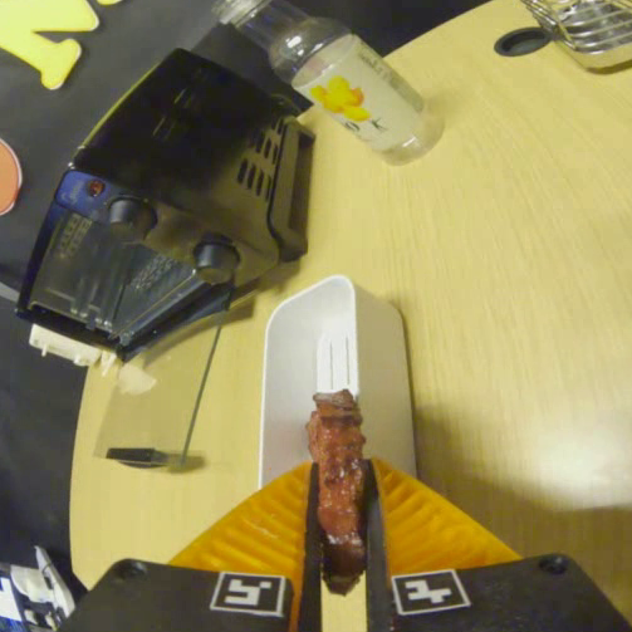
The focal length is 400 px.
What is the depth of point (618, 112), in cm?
15.7
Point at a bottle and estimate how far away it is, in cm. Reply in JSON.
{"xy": [339, 79], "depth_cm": 20.0}
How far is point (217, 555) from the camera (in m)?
0.076
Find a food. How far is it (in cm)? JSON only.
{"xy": [339, 475], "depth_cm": 10.6}
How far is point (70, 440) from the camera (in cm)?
85.8
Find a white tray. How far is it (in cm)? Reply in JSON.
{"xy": [294, 349], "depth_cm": 21.5}
